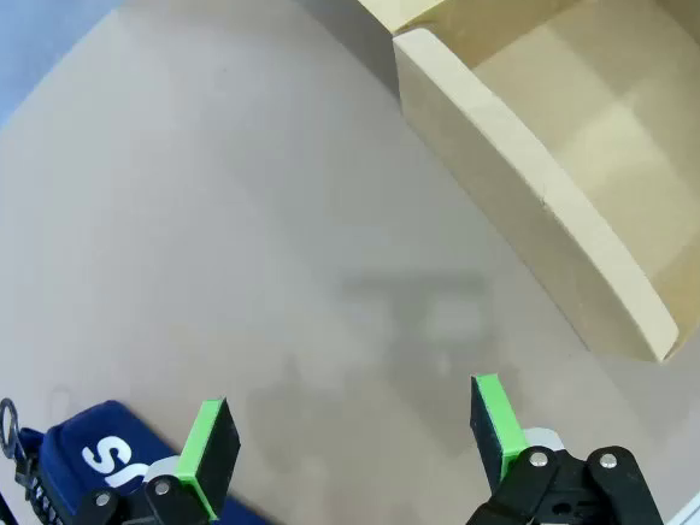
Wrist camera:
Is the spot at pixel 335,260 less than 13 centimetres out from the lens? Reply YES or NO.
NO
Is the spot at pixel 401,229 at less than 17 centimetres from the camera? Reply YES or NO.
NO
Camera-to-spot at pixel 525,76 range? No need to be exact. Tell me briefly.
Close to 25 centimetres.
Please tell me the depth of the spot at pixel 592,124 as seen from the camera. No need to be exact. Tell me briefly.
24 centimetres from the camera.
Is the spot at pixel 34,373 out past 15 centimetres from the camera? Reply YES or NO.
YES
